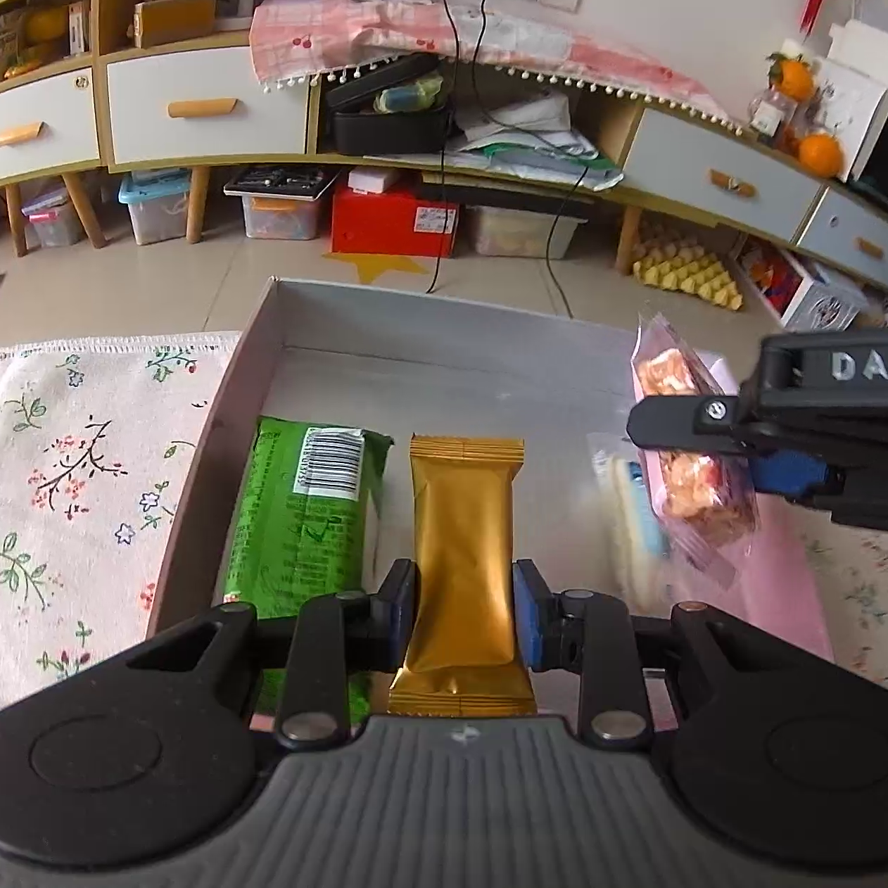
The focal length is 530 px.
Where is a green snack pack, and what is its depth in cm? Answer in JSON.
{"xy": [306, 516], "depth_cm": 16.1}
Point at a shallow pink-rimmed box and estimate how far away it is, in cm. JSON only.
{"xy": [236, 396], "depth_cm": 20.0}
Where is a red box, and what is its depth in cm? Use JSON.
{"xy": [394, 217], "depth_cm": 86.2}
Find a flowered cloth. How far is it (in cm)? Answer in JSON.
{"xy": [32, 480], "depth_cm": 18.6}
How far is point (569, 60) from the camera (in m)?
0.672
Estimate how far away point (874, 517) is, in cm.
14.2
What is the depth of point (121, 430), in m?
0.215
